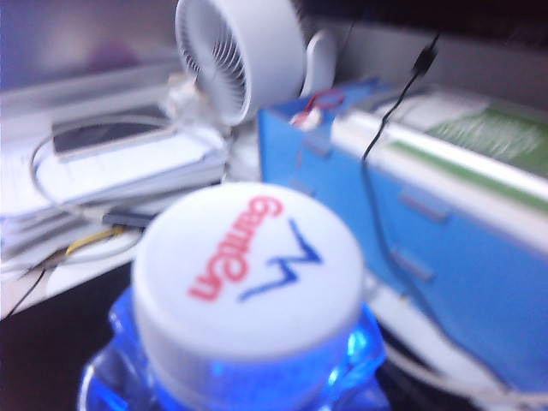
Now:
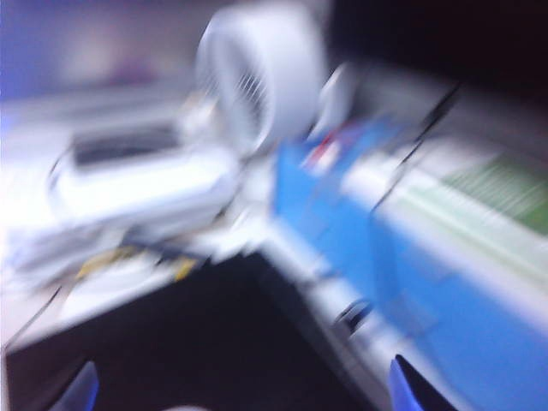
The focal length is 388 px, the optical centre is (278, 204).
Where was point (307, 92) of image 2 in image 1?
[288, 59]
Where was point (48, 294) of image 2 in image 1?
[34, 277]
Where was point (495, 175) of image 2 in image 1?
[483, 125]
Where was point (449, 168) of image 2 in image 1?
[435, 121]
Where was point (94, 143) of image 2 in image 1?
[75, 129]
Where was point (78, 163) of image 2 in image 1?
[59, 149]
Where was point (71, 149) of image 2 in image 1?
[51, 136]
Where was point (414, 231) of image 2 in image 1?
[400, 183]
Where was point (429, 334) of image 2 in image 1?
[422, 288]
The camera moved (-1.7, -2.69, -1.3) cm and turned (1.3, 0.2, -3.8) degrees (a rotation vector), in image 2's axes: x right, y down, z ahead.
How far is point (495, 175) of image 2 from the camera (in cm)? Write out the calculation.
Match in image 1: (483, 125)
Lens distortion: small
With the camera's turn undone = (483, 125) rotated by (-1.3, -0.2, 3.8) degrees = (485, 148)
Parallax in y = 148 − 175 = -27 px
Pixels from centre = 148 − 204 = -56 px
Depth = (focal length × move down − pixels from centre × move ahead) / parallax = (388 × (-2.69) − (-56) × (-1.3)) / (-27) = (-1043.72 − 72.8) / (-27) = -1116.52 / (-27) = 41.4 cm
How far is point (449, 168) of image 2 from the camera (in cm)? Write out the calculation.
Match in image 1: (435, 121)
Lens distortion: small
With the camera's turn undone = (435, 121) rotated by (-1.3, -0.2, 3.8) degrees = (438, 141)
Parallax in y = 141 − 168 = -27 px
Pixels from centre = 141 − 204 = -63 px
Depth = (focal length × move down − pixels from centre × move ahead) / parallax = (388 × (-2.69) − (-63) × (-1.3)) / (-27) = (-1043.72 − 81.9) / (-27) = -1125.62 / (-27) = 41.7 cm
